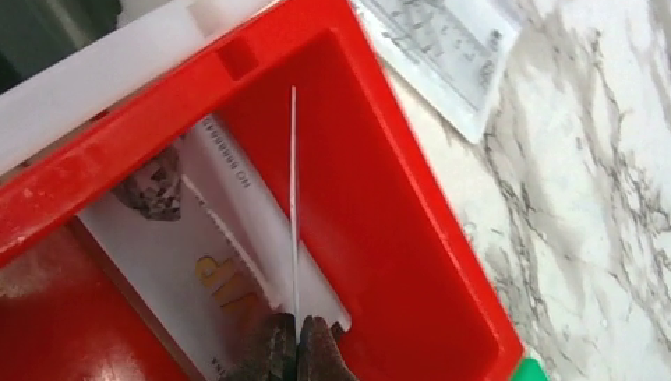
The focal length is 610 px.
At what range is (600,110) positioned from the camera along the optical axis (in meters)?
0.36

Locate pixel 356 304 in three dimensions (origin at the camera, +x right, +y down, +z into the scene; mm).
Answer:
(7, 39, 204)

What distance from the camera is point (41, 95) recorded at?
0.10m

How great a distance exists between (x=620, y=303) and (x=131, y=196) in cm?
31.0

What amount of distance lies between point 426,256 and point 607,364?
0.25 meters

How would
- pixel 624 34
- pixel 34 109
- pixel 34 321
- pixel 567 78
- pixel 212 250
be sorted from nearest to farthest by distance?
pixel 34 109 < pixel 34 321 < pixel 212 250 < pixel 567 78 < pixel 624 34

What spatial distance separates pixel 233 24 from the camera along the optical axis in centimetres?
12.6

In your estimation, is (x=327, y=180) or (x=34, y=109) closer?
(x=34, y=109)

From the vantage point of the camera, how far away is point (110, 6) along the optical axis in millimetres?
181

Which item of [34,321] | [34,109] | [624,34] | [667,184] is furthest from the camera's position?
[667,184]

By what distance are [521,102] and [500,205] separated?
0.185 ft

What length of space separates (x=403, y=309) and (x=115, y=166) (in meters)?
0.11

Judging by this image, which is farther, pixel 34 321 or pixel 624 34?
pixel 624 34

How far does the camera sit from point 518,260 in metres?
0.30

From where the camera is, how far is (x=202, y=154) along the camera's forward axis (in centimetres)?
18.3

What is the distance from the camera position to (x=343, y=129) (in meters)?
0.16

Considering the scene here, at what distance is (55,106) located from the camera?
0.10 meters

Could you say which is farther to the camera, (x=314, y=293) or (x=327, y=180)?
(x=314, y=293)

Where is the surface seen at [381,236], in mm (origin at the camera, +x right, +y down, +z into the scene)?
(13, 13, 174)

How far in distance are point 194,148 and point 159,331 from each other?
5.6cm

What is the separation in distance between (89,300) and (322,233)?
0.07 metres

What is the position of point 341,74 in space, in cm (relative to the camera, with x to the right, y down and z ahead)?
(0.1, -2.7, 14.6)

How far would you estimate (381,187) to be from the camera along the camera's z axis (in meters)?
0.16
